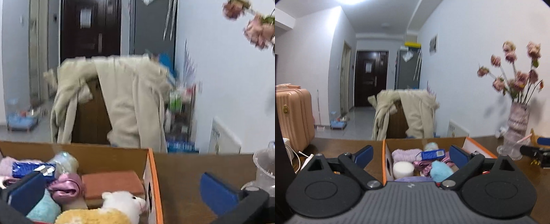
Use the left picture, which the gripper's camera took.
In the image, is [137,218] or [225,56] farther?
[225,56]

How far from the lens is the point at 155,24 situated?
9.308 feet

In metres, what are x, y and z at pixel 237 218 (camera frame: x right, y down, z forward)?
(0.033, 0.034, 0.069)

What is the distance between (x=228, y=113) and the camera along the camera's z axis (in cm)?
123.3

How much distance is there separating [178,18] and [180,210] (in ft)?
8.663

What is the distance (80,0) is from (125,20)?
0.953m

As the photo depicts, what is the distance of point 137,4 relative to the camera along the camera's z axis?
276.6 centimetres

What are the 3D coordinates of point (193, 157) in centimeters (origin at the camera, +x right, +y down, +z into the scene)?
(13.9, 11.0, 58.8)

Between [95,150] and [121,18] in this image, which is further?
[121,18]

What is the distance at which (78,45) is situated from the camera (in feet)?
14.882

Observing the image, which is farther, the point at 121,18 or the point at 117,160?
the point at 121,18

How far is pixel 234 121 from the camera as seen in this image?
1.149 meters

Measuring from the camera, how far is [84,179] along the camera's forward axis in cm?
41.0

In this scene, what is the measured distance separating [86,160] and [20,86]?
2954 mm

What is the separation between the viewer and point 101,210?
30.1 centimetres

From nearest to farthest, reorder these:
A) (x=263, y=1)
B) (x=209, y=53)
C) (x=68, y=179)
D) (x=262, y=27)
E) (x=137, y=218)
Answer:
(x=137, y=218)
(x=68, y=179)
(x=262, y=27)
(x=263, y=1)
(x=209, y=53)

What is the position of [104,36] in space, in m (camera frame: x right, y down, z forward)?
(-0.610, -1.434, 4.507)

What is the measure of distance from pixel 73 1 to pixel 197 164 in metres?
4.560

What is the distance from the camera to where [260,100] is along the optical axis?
0.892 m

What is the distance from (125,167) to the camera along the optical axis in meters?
0.466

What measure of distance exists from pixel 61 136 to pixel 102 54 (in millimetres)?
3733

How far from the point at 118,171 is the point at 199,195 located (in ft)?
0.518

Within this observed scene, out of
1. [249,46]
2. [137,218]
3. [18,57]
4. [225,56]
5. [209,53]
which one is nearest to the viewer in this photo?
[137,218]
